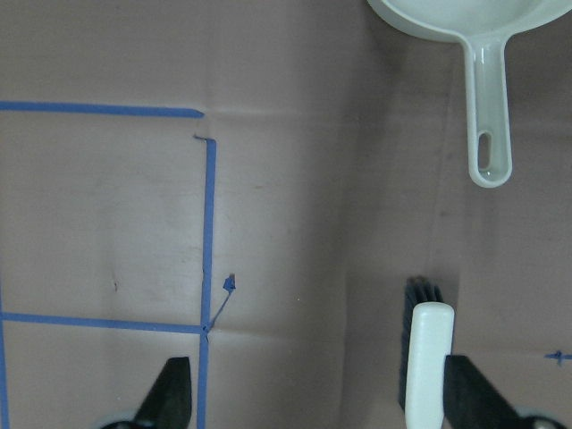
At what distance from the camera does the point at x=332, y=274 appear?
44.3 centimetres
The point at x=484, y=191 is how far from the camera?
42.4 centimetres
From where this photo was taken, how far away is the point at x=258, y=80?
41.6 centimetres
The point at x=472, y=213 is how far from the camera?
42.8 centimetres
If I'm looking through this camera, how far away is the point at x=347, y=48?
40.9 centimetres
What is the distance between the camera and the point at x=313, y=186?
43.0 centimetres
